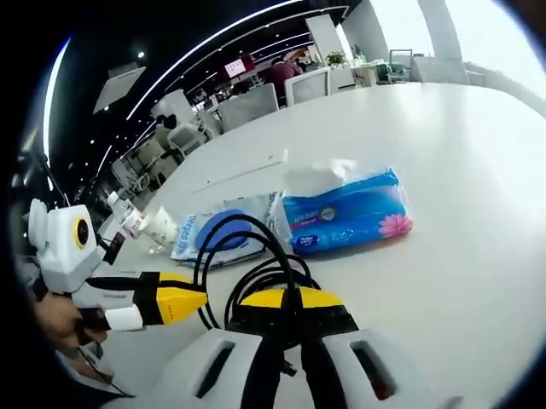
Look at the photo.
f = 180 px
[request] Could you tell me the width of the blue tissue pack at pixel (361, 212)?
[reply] About 6.2 cm.
